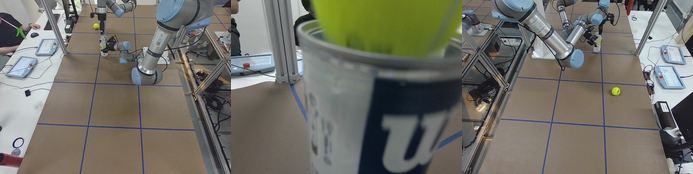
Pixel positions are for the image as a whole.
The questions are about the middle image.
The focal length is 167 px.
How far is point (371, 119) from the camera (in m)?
0.138
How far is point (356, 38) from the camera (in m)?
0.151
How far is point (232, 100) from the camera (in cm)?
42.9
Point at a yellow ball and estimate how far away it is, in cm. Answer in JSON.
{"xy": [386, 25], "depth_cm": 14.0}
